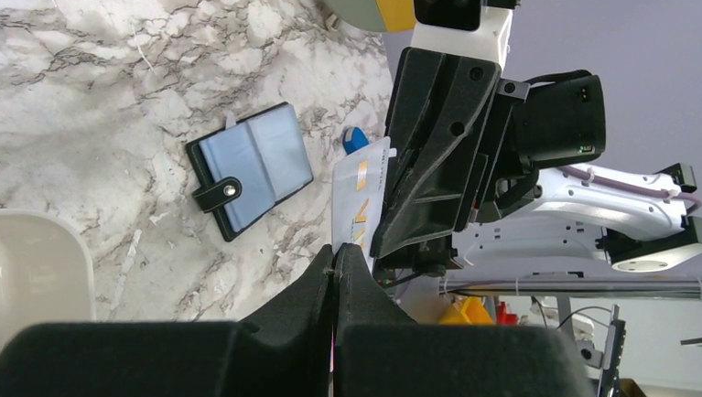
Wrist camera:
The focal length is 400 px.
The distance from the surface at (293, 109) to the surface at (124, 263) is 26 cm.
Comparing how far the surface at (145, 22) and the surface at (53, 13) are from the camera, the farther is the surface at (145, 22).
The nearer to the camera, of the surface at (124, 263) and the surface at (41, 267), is the surface at (41, 267).
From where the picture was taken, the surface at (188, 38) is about 38 cm away.
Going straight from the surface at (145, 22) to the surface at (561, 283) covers 89 cm.
